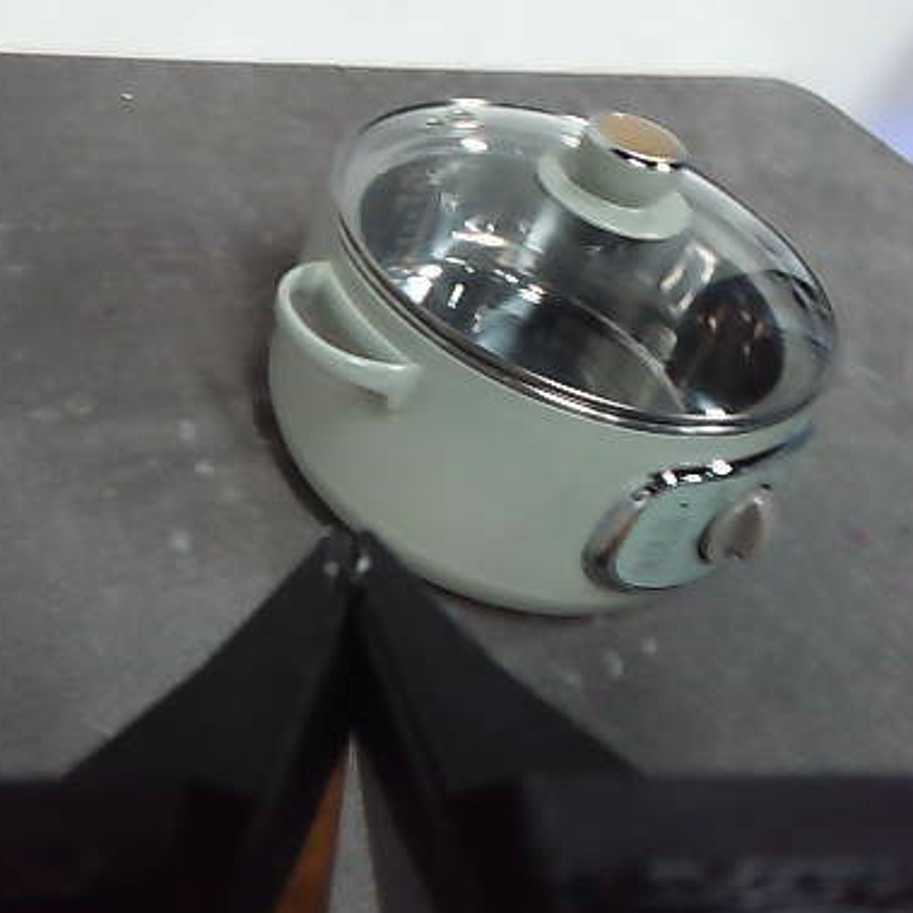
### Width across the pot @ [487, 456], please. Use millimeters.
213

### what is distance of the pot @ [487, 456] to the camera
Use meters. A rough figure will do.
0.42

